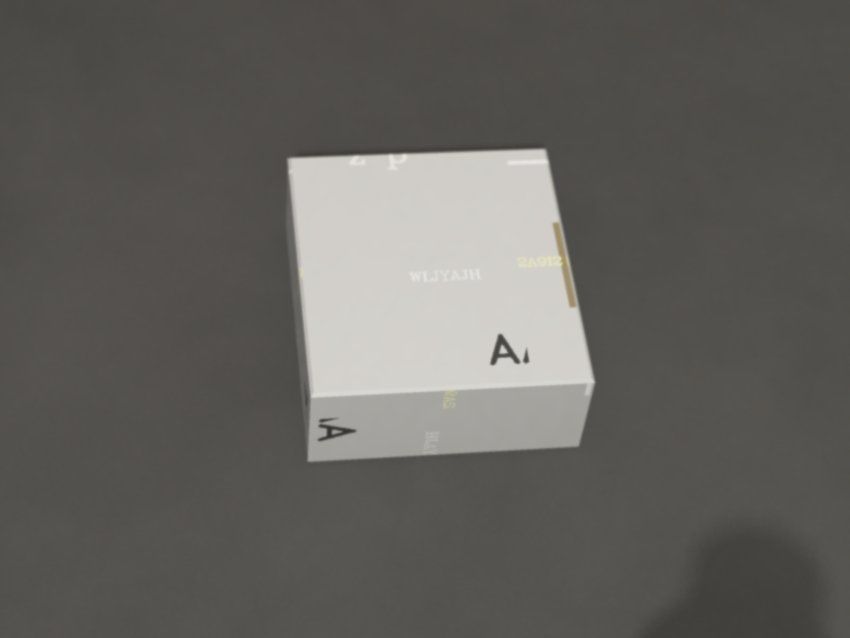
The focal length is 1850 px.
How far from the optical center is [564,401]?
1.504 ft

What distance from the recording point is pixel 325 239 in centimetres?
47.4

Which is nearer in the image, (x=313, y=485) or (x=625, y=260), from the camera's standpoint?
(x=313, y=485)

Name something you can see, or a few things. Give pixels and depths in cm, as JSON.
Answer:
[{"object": "box", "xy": [433, 305], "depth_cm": 46.3}]

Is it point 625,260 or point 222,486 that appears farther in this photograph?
point 625,260

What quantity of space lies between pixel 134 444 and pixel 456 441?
8.1 centimetres

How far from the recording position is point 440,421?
0.459 m

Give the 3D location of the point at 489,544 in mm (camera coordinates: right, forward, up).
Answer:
(16, 457, -56)

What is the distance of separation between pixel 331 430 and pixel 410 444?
0.022 metres

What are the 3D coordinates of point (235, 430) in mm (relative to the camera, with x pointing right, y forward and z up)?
(-48, 472, -28)

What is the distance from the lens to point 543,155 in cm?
49.7

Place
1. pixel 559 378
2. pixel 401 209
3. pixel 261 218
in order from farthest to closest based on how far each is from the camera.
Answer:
1. pixel 261 218
2. pixel 401 209
3. pixel 559 378

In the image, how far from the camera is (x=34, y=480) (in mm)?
458

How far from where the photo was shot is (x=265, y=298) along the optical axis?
49.8cm

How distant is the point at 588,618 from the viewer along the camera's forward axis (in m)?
0.446

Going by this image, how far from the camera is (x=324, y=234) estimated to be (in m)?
0.475

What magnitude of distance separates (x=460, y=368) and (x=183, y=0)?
179 millimetres

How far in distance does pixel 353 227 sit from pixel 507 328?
1.96 inches
